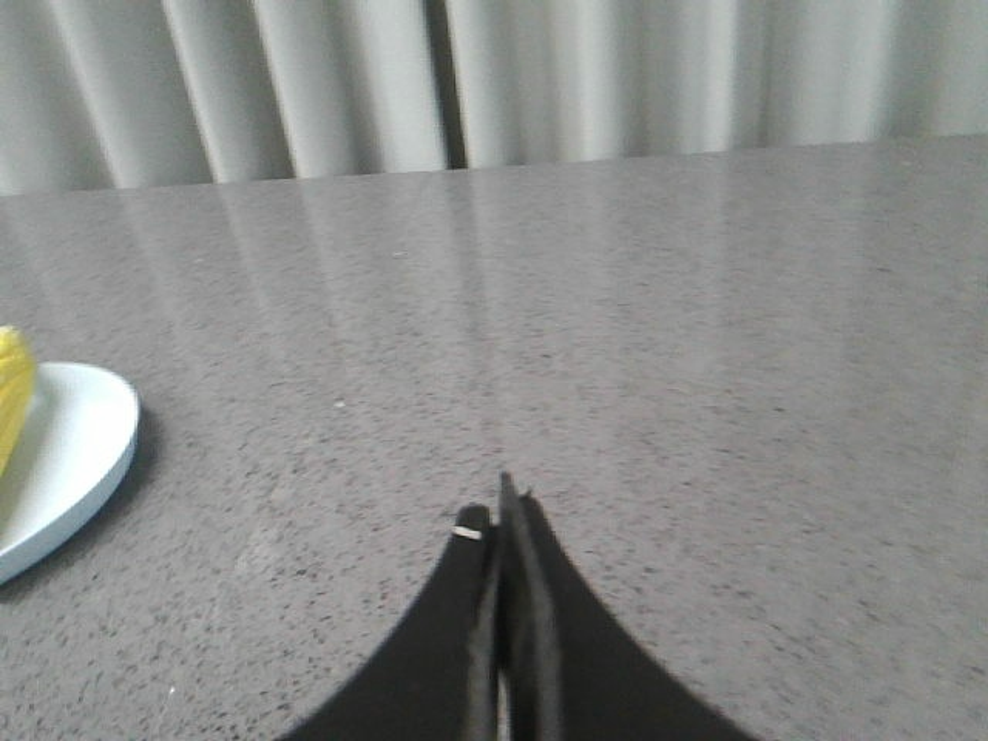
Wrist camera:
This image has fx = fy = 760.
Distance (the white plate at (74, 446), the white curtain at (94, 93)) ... 19.7 in
